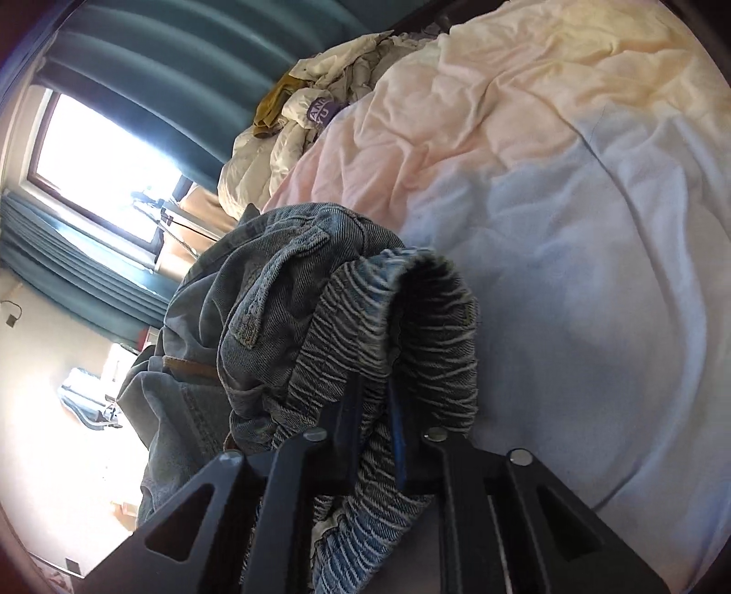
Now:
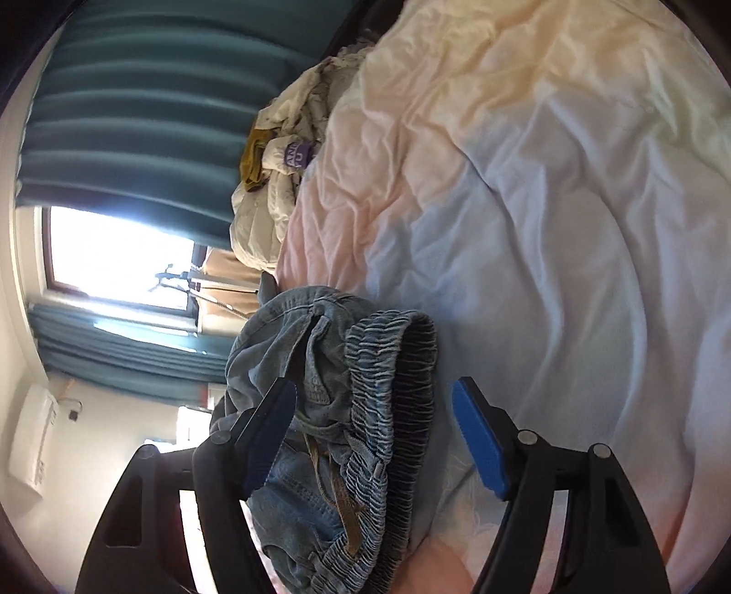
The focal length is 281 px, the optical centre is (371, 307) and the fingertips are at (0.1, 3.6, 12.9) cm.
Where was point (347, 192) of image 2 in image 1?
[399, 132]
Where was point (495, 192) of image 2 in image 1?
[612, 175]
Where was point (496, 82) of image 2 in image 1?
[619, 82]
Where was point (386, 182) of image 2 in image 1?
[459, 131]
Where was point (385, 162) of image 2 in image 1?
[464, 110]
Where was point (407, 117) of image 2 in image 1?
[502, 79]
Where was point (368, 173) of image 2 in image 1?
[437, 116]
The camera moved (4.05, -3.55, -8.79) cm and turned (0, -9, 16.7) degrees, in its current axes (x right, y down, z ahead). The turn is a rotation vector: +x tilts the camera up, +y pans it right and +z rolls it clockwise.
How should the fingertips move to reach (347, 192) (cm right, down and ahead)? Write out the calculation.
In image 1: (399, 132)
Lens distortion: too large to triangulate
Depth ~ 31.7 cm
Right of the camera ~ -2.9 cm
Down from the camera ~ -13.8 cm
From the fingertips = (right, down, depth) - fingertips = (-2.9, -13.8, 31.7) - (0.1, 3.6, 12.9) = (-3.0, -17.4, 18.8) cm
If I closed now, would that point be between the fingertips? no
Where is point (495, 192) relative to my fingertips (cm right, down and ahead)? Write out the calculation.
In image 1: (612, 175)
Lens distortion: too large to triangulate
Depth ~ 16.5 cm
Right of the camera ~ 8.3 cm
Down from the camera ~ -7.8 cm
From the fingertips = (right, down, depth) - fingertips = (8.3, -7.8, 16.5) - (0.1, 3.6, 12.9) = (8.2, -11.4, 3.6) cm
If I closed now, would that point be between the fingertips? no
